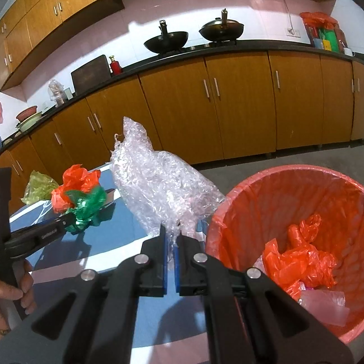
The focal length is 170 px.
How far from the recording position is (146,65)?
771 mm

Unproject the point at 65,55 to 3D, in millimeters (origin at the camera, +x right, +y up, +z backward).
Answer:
(-1163, 1315, -1092)

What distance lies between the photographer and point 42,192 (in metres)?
0.274

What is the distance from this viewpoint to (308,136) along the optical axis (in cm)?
94.3

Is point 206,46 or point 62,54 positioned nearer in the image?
point 206,46

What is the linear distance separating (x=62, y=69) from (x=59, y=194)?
1.837m

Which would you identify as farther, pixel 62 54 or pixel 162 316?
pixel 62 54

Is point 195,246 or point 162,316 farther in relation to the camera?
point 162,316

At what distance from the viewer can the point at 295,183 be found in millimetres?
255

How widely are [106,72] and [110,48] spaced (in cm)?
24.2

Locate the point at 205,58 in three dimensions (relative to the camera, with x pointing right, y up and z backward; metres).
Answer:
(0.140, 0.663, -0.747)

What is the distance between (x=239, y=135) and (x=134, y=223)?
3.134 ft

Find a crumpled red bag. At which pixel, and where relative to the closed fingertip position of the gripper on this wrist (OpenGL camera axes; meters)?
[302, 260], offset (0.135, -0.043, -0.003)

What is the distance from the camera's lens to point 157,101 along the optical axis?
0.916 m

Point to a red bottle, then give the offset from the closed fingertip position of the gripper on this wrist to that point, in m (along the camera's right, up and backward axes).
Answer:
(115, 65), offset (-0.544, 1.045, -1.025)

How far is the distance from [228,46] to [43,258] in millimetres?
1101

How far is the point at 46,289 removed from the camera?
15.3 centimetres

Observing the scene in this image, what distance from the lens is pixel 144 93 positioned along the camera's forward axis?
2.914ft

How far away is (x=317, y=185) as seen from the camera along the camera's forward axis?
234mm
